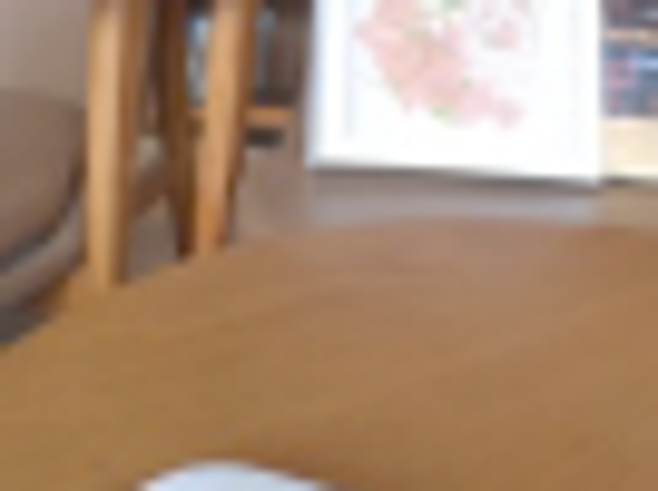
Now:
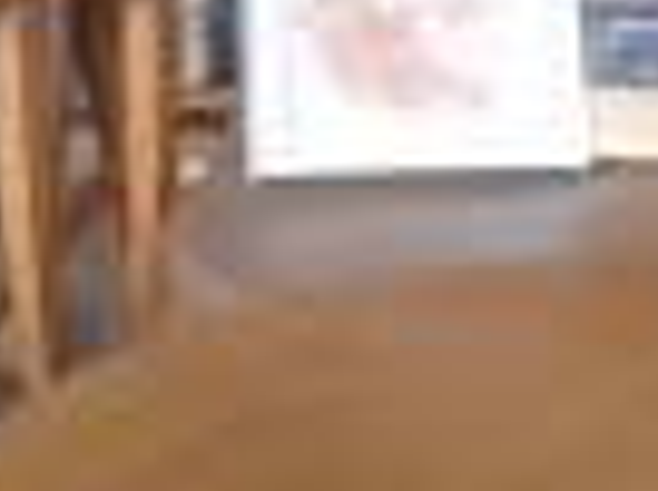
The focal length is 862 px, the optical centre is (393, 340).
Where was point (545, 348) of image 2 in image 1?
[551, 275]
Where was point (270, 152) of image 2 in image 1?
[330, 140]
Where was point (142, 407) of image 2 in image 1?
[245, 282]
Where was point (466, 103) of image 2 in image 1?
[499, 117]
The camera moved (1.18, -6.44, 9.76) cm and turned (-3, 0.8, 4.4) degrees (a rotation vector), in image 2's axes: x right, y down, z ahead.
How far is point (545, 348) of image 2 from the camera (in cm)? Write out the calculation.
Match in image 1: (551, 275)
Lens distortion: small
With the camera's turn undone = (551, 275) rotated by (3, -0.8, -4.4) degrees = (532, 218)
Parallax in y = 218 - 348 = -130 px
Pixels from centre = 218 - 340 = -122 px
Depth = (focal length × move down - pixels from centre × move ahead) / parallax = (862 × (-6.44) - (-122) × 9.76) / (-130) = (-5551.28 - (-1190.72)) / (-130) = -4360.56 / (-130) = 33.5 cm
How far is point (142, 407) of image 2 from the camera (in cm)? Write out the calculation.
Match in image 1: (245, 282)
Lens distortion: too large to triangulate
Depth by eye ≈ 28.9 cm
